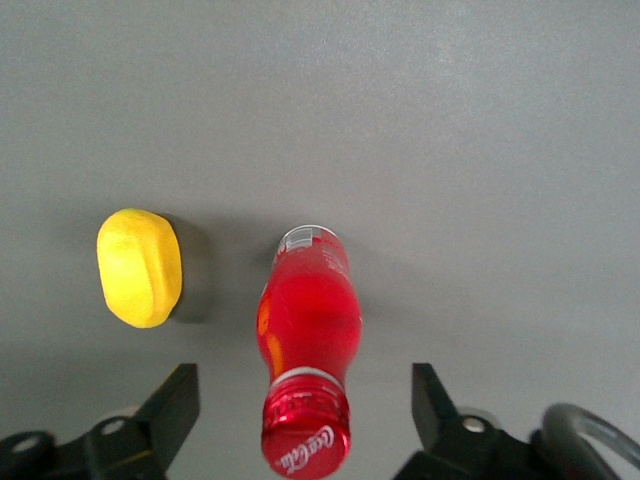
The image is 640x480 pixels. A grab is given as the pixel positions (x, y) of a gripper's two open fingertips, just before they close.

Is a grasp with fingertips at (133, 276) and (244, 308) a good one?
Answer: No

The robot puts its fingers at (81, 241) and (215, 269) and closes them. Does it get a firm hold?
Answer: Yes

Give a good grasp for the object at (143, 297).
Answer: [[89, 243], [207, 278]]

